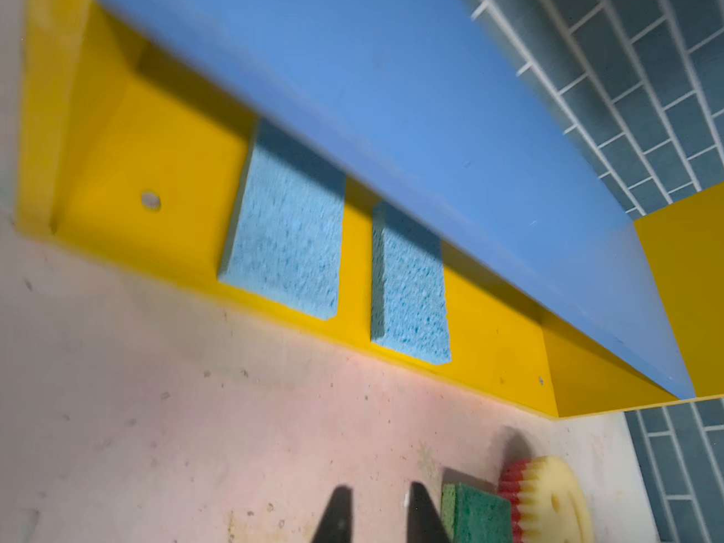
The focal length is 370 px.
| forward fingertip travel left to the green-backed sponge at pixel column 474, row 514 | 11.9 centimetres |
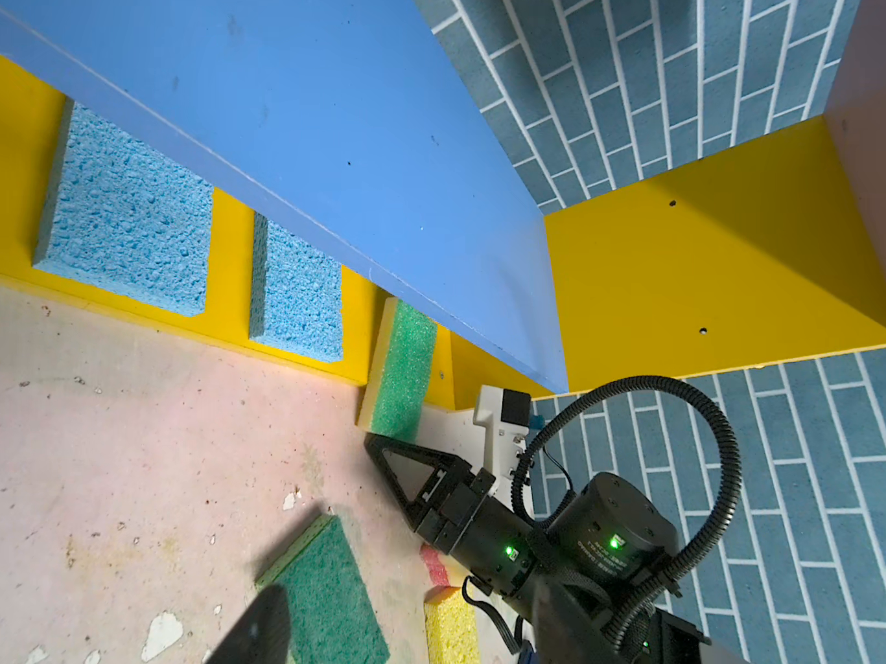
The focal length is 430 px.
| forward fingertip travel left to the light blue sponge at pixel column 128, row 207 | 17.0 centimetres |
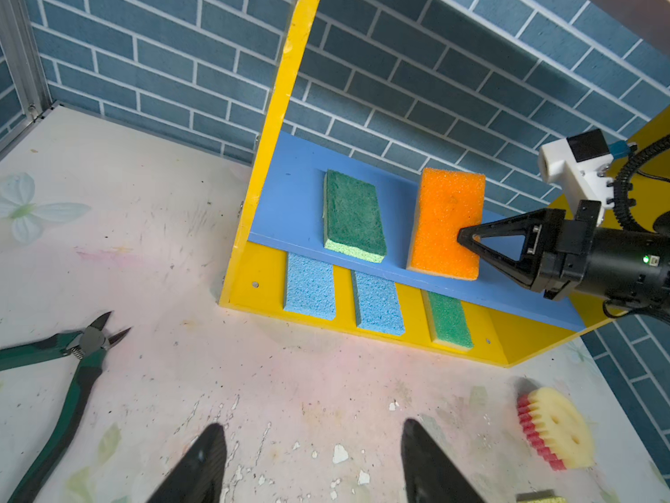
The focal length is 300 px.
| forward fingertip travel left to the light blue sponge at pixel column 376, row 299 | 33.8 centimetres |
